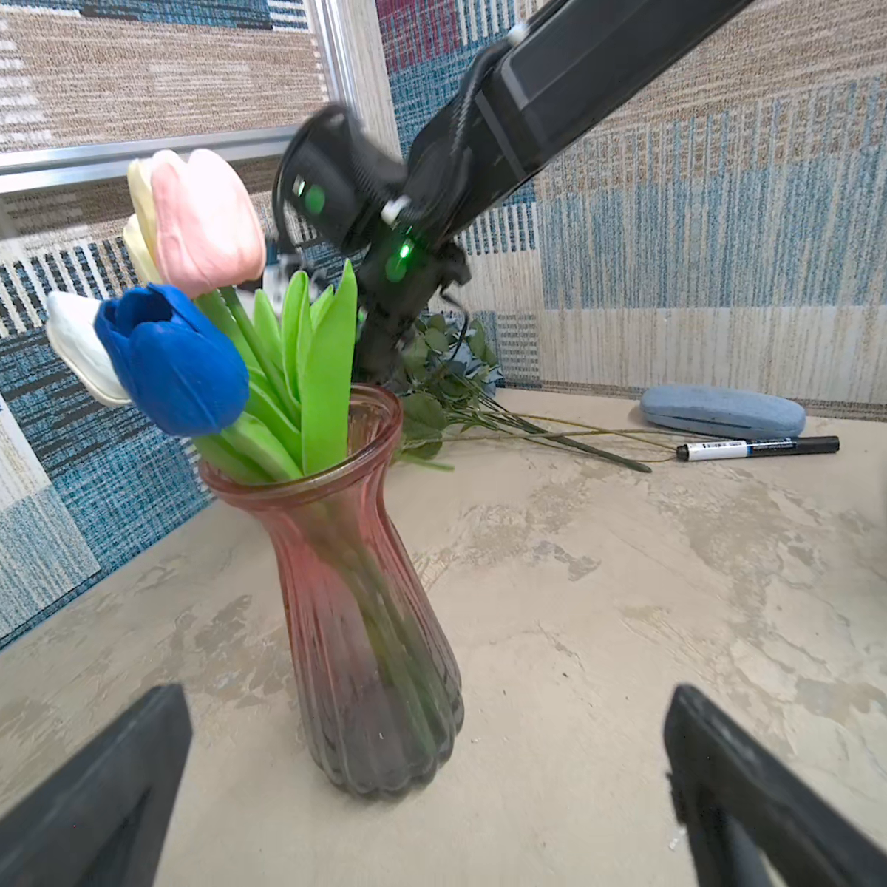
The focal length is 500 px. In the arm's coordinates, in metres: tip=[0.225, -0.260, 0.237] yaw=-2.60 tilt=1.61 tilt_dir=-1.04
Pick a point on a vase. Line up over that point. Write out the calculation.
Vase: pixel (368, 614)
Where the gripper would land: below the image
Error right in the image ≈ -0.044 m
Error up in the image ≈ 0.132 m
Image right, in the arm's axes = (cos(yaw), sin(yaw)) = (cos(-2.60), sin(-2.60)) = (-0.857, -0.516)
Image up, in the arm's axes = (-sin(yaw), cos(yaw)) = (0.516, -0.857)
Move = error right * image right + error up * image up = -0.044 * (-0.857, -0.516) + 0.132 * (0.516, -0.857) = (0.106, -0.090) m
New position = tip + move = (0.225, -0.260) + (0.106, -0.090) = (0.331, -0.350) m
Distance to move = sqrt(0.106^2 + (-0.090)^2) = 0.139 m
Already lined up (within 0.02 m)? 0.139 >= 0.02, so no
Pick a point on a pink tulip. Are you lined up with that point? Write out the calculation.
Pink tulip: pixel (207, 222)
Where the gripper would land: below the image
Error right in the image ≈ -0.053 m
Error up in the image ≈ 0.115 m
Image right, in the arm's axes = (cos(yaw), sin(yaw)) = (cos(-2.60), sin(-2.60)) = (-0.857, -0.516)
Image up, in the arm's axes = (-sin(yaw), cos(yaw)) = (0.516, -0.857)
Move = error right * image right + error up * image up = -0.053 * (-0.857, -0.516) + 0.115 * (0.516, -0.857) = (0.105, -0.071) m
New position = tip + move = (0.225, -0.260) + (0.105, -0.071) = (0.330, -0.331) m
Distance to move = sqrt(0.105^2 + (-0.071)^2) = 0.127 m
Lined up (within 0.02 m)? 0.127 >= 0.02, so no
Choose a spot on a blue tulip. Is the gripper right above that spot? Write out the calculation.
Blue tulip: pixel (168, 361)
Where the gripper would land: below the image
Error right in the image ≈ -0.056 m
Error up in the image ≈ 0.065 m
Image right, in the arm's axes = (cos(yaw), sin(yaw)) = (cos(-2.60), sin(-2.60)) = (-0.857, -0.516)
Image up, in the arm's axes = (-sin(yaw), cos(yaw)) = (0.516, -0.857)
Move = error right * image right + error up * image up = -0.056 * (-0.857, -0.516) + 0.065 * (0.516, -0.857) = (0.082, -0.027) m
New position = tip + move = (0.225, -0.260) + (0.082, -0.027) = (0.307, -0.287) m
Distance to move = sqrt(0.082^2 + (-0.027)^2) = 0.086 m
Lined up (within 0.02 m)? 0.086 >= 0.02, so no
